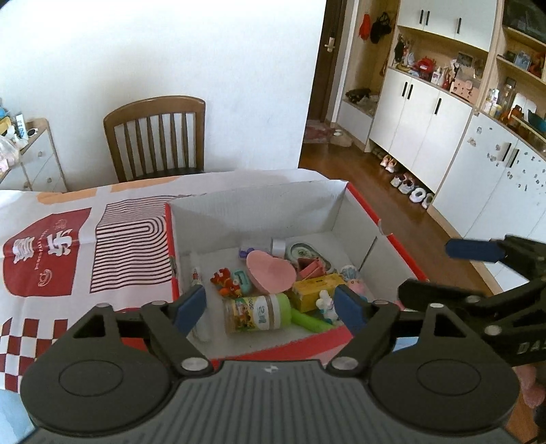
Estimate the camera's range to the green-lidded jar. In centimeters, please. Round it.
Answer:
28 cm
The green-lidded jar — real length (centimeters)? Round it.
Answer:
8 cm
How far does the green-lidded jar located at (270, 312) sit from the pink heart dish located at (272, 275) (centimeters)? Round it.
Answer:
6 cm
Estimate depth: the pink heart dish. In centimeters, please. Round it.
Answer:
34 cm
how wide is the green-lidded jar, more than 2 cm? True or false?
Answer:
True
